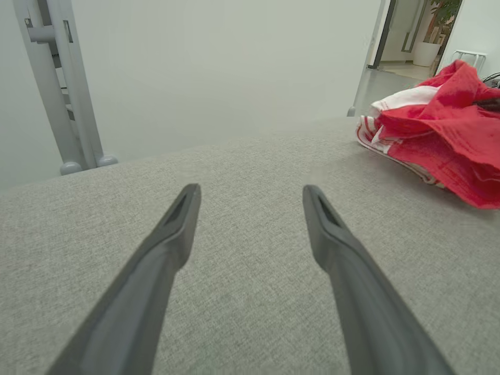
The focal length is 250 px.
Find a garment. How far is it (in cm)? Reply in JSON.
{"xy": [472, 141], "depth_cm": 24.7}
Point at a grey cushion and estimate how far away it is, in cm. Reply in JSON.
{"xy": [223, 172], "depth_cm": 27.2}
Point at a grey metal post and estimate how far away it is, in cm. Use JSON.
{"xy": [61, 104], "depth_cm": 47.5}
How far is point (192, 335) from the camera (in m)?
0.13
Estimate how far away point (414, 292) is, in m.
0.16
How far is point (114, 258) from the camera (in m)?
0.16
